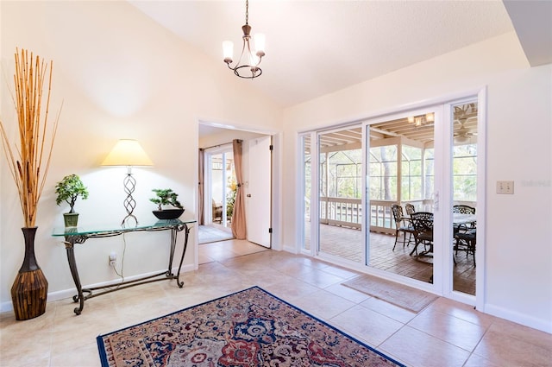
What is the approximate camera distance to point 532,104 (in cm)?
216

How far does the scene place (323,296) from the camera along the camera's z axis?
276cm

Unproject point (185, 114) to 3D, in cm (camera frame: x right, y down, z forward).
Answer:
(-124, -95, 350)

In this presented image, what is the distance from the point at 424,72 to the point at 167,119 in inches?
124

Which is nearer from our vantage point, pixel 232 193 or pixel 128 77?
pixel 128 77

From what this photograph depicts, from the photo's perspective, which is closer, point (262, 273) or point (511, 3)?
point (511, 3)

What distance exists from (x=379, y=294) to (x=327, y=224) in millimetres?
3997

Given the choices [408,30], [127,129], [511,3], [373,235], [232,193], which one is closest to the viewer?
[511,3]

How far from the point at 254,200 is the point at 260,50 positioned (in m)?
3.35

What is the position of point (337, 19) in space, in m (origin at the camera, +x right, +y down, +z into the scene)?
(0.64, -1.69, 2.62)

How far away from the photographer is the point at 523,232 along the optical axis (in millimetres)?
2215

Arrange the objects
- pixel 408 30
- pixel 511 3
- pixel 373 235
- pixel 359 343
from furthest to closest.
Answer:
1. pixel 373 235
2. pixel 408 30
3. pixel 359 343
4. pixel 511 3

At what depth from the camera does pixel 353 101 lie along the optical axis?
351 centimetres

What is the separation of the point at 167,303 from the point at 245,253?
1.91 meters

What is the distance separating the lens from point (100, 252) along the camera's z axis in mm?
2924

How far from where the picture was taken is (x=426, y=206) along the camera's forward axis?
328cm

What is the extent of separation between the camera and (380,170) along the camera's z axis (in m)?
3.86

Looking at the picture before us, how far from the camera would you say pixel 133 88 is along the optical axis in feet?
10.2

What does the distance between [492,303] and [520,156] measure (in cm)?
136

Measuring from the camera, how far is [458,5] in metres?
2.16

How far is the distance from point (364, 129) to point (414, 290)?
2082 millimetres

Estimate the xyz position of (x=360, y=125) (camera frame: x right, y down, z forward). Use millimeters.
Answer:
(1195, -813, 3572)

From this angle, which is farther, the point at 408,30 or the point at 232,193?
the point at 232,193
